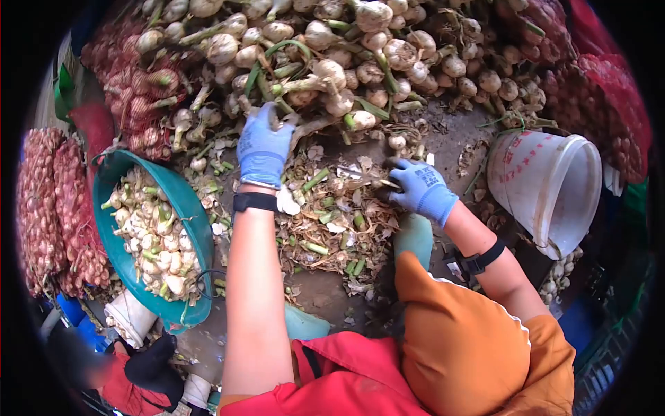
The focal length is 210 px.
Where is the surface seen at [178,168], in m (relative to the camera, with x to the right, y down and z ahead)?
(-0.435, -0.113, 0.447)

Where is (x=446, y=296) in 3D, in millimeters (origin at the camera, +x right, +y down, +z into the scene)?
(136, 109, 228)

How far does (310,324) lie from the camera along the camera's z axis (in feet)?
1.89

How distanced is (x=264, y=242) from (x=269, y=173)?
0.10m

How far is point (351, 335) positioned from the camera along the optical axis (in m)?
0.28

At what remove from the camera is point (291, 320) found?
1.856 feet

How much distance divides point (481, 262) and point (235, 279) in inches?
14.59

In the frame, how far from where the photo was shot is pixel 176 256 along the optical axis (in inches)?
14.83

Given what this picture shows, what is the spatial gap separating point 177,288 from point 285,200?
330 millimetres

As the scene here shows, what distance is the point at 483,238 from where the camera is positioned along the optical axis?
0.930ft

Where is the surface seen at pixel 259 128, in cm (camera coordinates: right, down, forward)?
(-11.2, -11.6, 26.9)

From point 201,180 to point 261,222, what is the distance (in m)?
0.33

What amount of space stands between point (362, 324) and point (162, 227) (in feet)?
2.10

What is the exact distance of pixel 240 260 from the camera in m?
0.25

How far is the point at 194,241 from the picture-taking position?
1.128ft

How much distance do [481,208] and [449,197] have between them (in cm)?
25.3

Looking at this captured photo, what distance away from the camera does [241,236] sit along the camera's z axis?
10.08 inches

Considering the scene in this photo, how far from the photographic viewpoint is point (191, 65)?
0.951ft
